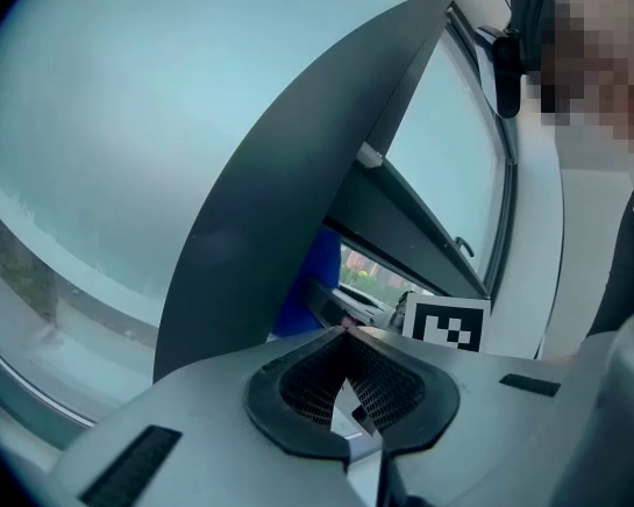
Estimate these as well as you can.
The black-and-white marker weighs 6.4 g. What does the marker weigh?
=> 6.4 g
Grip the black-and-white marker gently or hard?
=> Gently
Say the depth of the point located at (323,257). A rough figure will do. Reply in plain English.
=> Roughly 8 inches.
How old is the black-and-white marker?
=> I can't tell its age from the photo.
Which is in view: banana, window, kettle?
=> Window
